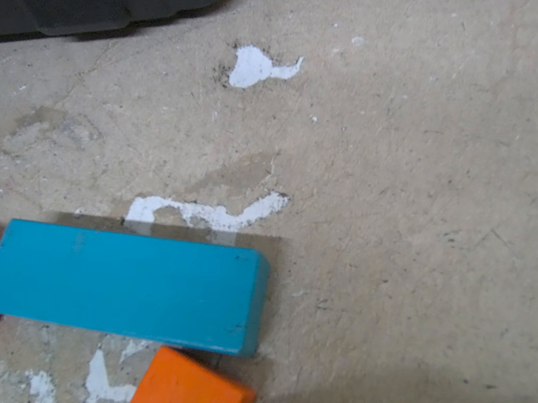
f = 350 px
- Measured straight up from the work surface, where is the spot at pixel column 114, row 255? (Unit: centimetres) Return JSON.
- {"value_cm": 1.5}
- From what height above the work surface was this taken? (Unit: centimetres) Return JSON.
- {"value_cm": 11.2}
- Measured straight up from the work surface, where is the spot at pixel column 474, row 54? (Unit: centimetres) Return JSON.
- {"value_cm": 0.0}
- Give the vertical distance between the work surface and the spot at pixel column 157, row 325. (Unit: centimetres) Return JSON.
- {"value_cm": 1.5}
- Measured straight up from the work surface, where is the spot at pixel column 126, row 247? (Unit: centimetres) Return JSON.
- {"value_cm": 1.5}
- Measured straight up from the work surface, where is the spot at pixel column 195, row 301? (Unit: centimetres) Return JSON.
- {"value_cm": 1.5}
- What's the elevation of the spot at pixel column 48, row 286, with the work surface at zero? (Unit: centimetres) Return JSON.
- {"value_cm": 1.5}
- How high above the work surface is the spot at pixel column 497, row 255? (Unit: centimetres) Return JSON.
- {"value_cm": 0.0}
